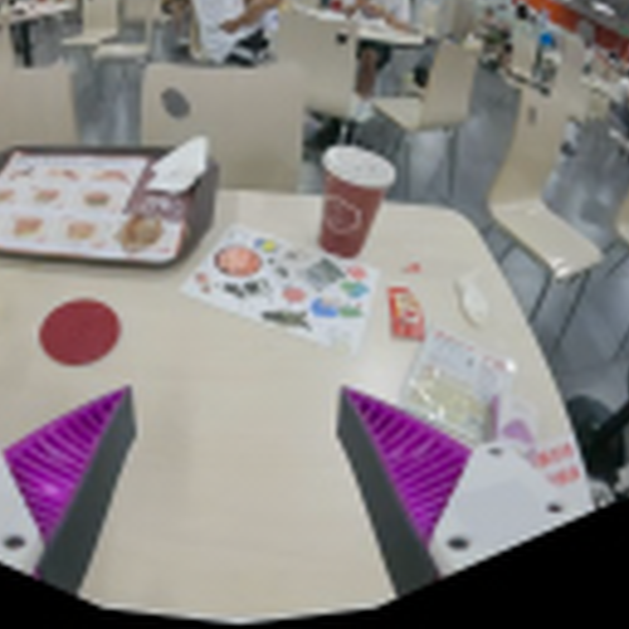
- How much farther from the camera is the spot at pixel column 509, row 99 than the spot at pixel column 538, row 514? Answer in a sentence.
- The spot at pixel column 509, row 99 sits deeper in the scene than the spot at pixel column 538, row 514, by 15.0 feet.
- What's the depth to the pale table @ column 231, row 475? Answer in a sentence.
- The estimated depth of the pale table @ column 231, row 475 from the camera is 1.1 feet.
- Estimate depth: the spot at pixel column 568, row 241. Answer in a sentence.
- The depth of the spot at pixel column 568, row 241 is 4.4 feet.
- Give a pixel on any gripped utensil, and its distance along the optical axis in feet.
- I don't see the gripped utensil anywhere in the frame.
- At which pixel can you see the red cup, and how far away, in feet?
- column 353, row 202, 1.6 feet
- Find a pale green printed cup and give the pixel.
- There isn't a pale green printed cup in this view.
